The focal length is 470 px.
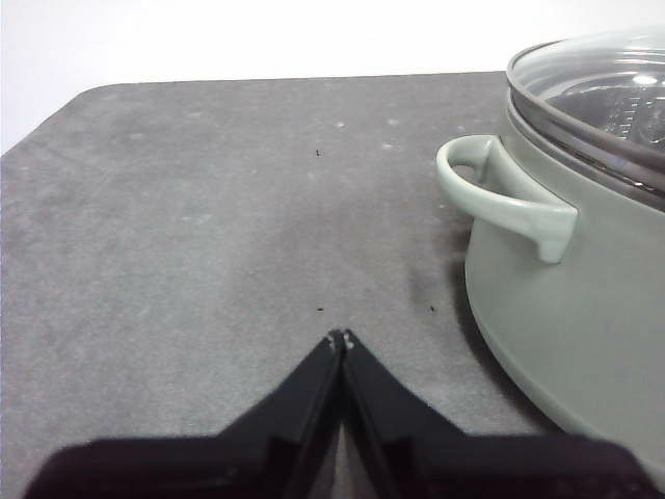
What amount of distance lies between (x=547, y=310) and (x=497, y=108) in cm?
46.8

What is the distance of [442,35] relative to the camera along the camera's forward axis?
2.316ft

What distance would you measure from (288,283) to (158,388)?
0.349ft

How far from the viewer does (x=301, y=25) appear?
68.4cm

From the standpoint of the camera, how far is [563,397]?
0.652 ft

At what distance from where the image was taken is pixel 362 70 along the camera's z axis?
2.387 ft

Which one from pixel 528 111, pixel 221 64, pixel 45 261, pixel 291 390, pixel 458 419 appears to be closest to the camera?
pixel 291 390

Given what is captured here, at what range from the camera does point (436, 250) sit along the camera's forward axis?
1.159 feet

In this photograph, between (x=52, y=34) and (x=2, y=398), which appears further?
(x=52, y=34)

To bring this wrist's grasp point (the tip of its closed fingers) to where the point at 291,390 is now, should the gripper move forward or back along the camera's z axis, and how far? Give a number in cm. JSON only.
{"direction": "back", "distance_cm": 3.8}

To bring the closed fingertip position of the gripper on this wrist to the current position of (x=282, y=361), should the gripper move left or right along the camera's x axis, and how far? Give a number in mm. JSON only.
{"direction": "left", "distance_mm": 33}

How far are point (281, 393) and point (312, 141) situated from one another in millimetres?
459

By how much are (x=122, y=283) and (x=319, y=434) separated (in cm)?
27.8

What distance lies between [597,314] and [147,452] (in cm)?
16.8

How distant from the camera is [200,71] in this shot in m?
0.712

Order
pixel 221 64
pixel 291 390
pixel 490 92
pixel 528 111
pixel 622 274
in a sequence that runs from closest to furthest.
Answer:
pixel 291 390, pixel 622 274, pixel 528 111, pixel 490 92, pixel 221 64

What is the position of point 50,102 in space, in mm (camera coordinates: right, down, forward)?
(-441, -225, 721)

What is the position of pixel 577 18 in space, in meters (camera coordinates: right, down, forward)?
(0.351, -0.344, 0.702)

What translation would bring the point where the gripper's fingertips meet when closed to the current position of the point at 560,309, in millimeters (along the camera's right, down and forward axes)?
(88, -3, 56)

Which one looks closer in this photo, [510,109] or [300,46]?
[510,109]

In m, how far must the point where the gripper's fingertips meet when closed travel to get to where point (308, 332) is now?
0.155

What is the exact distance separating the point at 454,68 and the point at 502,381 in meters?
0.606

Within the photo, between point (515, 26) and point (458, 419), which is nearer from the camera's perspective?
point (458, 419)

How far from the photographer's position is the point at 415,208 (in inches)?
15.93

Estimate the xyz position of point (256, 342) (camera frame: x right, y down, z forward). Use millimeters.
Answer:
(-50, 55, 279)

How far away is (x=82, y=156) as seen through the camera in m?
0.504

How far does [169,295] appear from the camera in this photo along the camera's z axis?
1.036 ft
